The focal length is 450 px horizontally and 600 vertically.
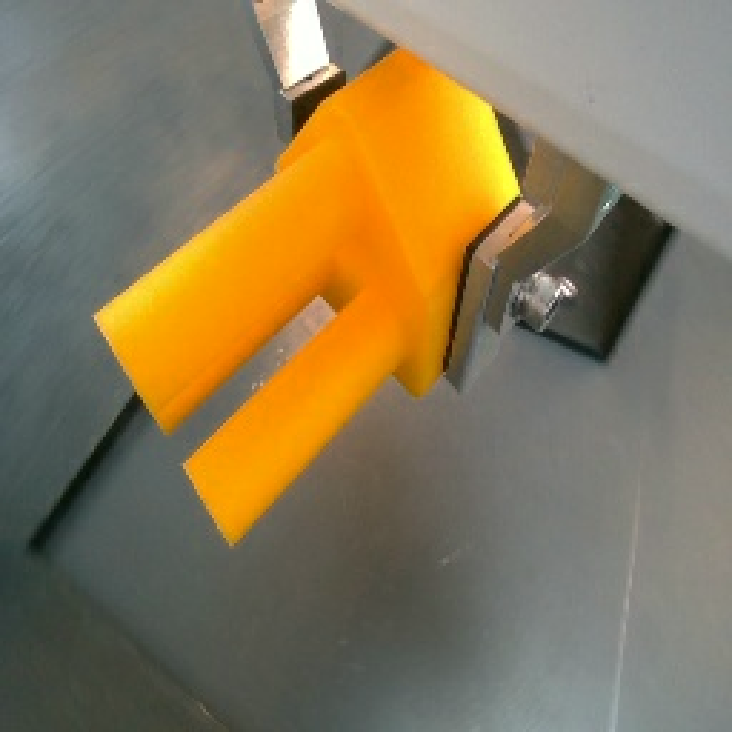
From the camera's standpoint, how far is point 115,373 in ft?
0.768

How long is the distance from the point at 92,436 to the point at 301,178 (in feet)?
0.579

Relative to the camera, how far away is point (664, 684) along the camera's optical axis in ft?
0.589

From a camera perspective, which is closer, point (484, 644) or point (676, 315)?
point (484, 644)

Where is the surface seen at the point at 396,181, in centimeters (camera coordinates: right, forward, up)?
(1.0, 11.1, 3.5)

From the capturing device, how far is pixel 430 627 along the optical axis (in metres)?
0.192

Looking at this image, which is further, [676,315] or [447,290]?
[676,315]

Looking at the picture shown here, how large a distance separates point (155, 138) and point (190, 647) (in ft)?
0.692

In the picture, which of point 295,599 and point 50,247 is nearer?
point 295,599

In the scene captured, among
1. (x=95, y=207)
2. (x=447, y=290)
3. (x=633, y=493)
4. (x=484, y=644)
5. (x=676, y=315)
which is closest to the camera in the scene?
(x=447, y=290)

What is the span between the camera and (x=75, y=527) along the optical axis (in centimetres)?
21.6

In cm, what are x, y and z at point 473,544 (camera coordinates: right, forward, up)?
(5.4, 20.7, -6.1)

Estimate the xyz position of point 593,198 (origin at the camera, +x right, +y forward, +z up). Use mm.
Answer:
(49, 92, 26)

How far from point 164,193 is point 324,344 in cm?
19.2

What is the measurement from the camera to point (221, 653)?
18.9cm

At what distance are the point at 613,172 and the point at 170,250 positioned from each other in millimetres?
247

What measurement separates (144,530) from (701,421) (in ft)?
0.940

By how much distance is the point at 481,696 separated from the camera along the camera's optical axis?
0.179 metres

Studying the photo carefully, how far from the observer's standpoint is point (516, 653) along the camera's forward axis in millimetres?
186

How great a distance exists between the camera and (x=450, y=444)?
0.231 meters

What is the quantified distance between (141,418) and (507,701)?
20.6cm

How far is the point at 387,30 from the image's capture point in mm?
79

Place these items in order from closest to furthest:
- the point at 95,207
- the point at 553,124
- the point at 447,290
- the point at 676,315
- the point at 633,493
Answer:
the point at 553,124 → the point at 447,290 → the point at 633,493 → the point at 95,207 → the point at 676,315
